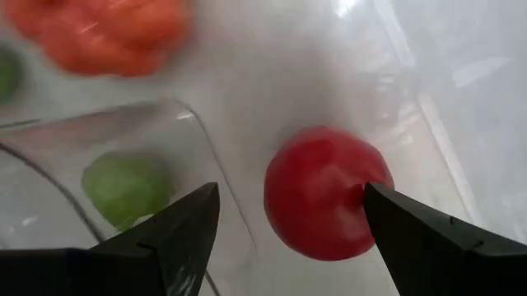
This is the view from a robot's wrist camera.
Question: Which object is closer to the gripper's fingertips in 3D space, the tomato at pixel (323, 168) or the green lime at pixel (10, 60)?
Answer: The tomato

Question: Is the red pepper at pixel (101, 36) more than 0.05 metres distant from the gripper fingertips along a straight line? Write 1 for yes and 0 for no.
Answer: 1

